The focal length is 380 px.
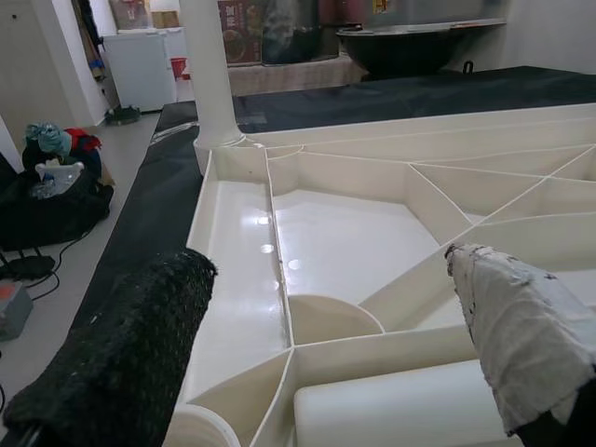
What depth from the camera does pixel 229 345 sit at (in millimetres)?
188

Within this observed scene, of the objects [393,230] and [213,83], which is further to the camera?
[213,83]

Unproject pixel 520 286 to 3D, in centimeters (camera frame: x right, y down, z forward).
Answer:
(4.0, 1.2, 7.0)

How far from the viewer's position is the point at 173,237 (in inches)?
11.28

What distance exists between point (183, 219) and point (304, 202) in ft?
0.330

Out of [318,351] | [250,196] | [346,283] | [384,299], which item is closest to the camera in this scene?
[318,351]

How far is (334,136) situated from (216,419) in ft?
1.012

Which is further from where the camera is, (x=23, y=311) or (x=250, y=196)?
(x=23, y=311)

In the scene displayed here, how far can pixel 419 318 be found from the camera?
7.93 inches

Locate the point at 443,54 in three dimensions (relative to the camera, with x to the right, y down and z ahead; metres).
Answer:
(0.344, -0.420, 0.939)

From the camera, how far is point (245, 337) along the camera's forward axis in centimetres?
19.2

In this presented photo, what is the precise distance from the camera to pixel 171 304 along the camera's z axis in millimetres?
78

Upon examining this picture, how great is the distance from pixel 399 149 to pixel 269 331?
24.0 centimetres

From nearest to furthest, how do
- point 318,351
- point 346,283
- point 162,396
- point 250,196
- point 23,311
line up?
point 162,396
point 318,351
point 346,283
point 250,196
point 23,311

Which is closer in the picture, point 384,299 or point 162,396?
point 162,396

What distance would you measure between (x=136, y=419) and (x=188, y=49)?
368 mm

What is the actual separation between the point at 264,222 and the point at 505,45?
36.63 inches

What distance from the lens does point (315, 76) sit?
1199 millimetres

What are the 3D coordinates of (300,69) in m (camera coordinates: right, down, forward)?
(-0.015, -0.481, 1.181)

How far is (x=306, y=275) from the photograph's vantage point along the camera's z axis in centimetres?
23.2

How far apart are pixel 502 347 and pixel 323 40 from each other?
1325 mm

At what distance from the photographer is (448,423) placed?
0.124m

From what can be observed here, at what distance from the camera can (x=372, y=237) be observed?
0.874ft
